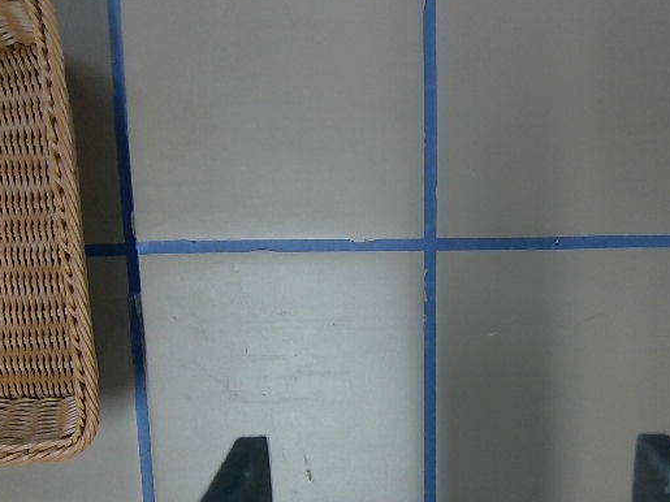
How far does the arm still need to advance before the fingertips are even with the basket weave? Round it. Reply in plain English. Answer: Around 29 cm to go.
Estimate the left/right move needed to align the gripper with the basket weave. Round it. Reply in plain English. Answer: 30 cm to the left or so.
